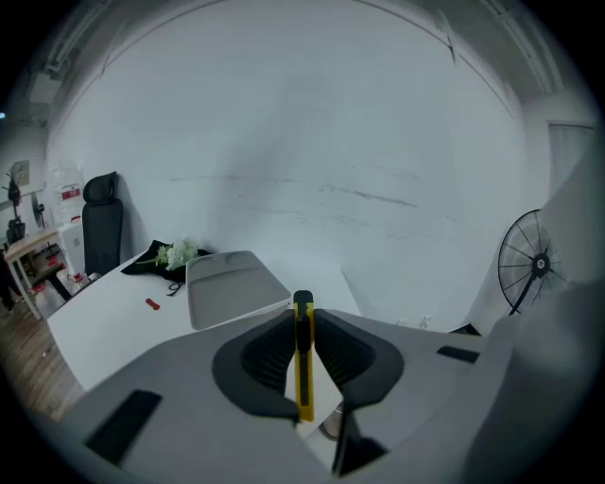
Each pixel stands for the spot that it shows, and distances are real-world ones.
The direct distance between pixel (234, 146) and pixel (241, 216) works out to 9.9 inches.
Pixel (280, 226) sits 20.2 inches from the camera.
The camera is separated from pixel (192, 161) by 16.4 inches.
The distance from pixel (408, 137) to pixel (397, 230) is 14.8 inches.
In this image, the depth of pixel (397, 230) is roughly 20.8 inches.
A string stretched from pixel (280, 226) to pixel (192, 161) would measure 16.9 inches.
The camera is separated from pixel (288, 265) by 22.5 inches.
